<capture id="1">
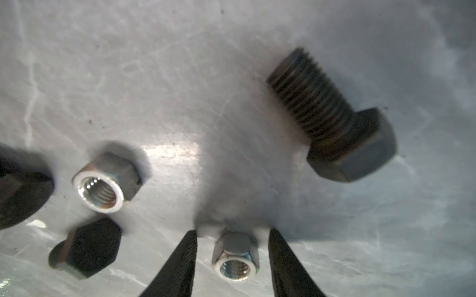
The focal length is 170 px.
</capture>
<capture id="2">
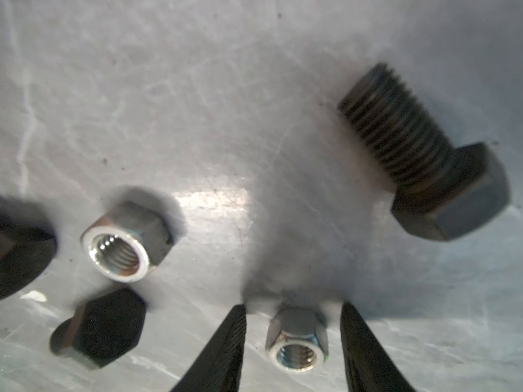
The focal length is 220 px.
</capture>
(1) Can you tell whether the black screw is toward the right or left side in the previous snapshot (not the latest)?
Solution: Right
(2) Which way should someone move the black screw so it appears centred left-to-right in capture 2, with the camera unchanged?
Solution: Left
